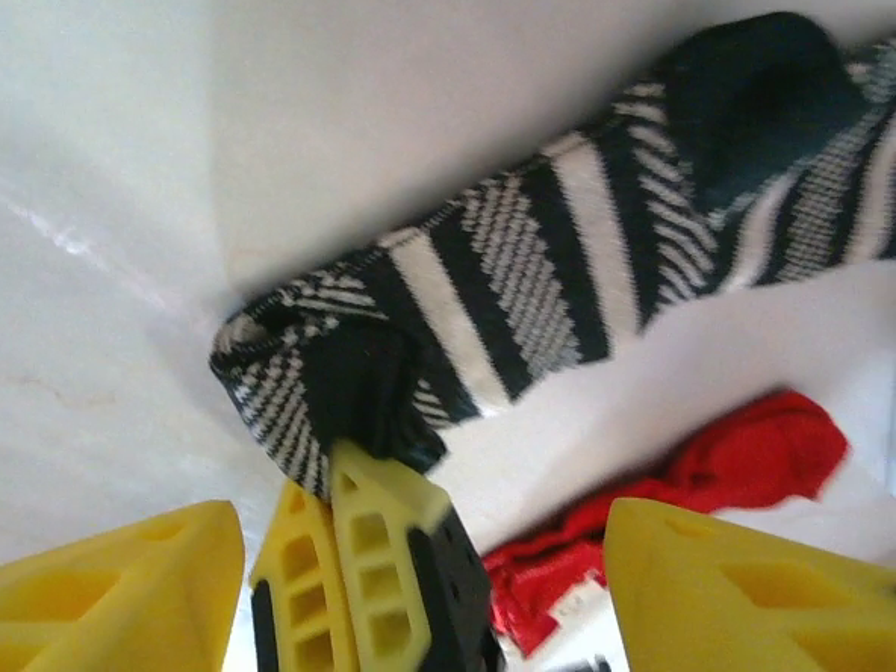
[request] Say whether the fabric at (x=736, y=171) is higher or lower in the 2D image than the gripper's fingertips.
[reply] Higher.
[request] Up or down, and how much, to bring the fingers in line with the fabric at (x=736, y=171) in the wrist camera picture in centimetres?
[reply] Up 3.8 cm.
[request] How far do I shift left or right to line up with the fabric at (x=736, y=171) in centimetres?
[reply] Right 8.1 cm.
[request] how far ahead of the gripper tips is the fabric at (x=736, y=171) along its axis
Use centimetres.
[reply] Approximately 8.3 cm.
